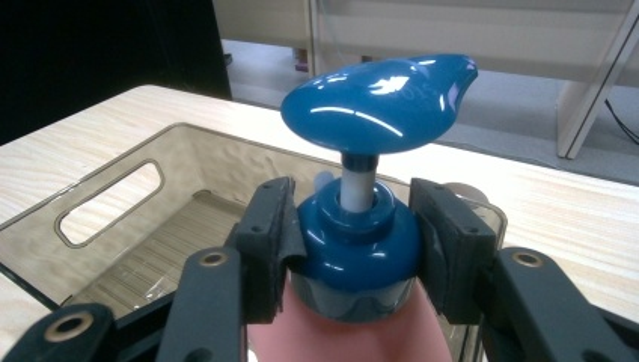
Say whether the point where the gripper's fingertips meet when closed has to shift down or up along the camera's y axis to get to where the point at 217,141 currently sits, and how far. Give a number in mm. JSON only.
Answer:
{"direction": "up", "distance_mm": 40}

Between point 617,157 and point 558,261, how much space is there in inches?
63.91

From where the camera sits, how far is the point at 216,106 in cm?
48.3

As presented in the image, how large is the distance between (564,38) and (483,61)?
0.27 m

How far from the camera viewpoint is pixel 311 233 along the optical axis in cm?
8.0

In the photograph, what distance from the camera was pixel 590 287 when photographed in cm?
22.5

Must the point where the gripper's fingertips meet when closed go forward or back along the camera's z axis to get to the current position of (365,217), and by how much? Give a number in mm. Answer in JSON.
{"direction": "back", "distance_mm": 39}

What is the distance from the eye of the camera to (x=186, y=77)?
4.555 ft

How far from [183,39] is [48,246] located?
1.27m

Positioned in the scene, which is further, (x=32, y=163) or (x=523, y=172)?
(x=32, y=163)

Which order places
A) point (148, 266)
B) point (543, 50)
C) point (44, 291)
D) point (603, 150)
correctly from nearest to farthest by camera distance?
1. point (44, 291)
2. point (148, 266)
3. point (543, 50)
4. point (603, 150)

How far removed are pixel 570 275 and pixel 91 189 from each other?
347 millimetres

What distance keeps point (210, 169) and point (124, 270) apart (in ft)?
0.35

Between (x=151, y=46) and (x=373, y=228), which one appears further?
(x=151, y=46)

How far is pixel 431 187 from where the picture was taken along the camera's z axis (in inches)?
3.64

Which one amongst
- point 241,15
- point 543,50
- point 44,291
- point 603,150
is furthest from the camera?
point 241,15

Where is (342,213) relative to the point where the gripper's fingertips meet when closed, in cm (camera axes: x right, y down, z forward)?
(-0.3, 0.1, -3.8)

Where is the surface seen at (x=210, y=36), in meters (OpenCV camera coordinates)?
(-0.418, -0.554, 1.256)

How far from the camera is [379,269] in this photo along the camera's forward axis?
7.4cm

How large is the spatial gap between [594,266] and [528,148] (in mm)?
1473

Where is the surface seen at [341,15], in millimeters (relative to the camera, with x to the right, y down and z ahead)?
(101, -741, 1467)

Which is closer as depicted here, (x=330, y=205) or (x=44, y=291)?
(x=330, y=205)

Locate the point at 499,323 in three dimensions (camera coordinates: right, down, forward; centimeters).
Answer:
(3.6, 2.8, 6.5)

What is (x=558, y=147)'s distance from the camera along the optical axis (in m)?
1.45

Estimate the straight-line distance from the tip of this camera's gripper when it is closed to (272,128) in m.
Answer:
0.32

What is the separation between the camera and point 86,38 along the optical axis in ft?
3.37

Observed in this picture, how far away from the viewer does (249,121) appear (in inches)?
17.25
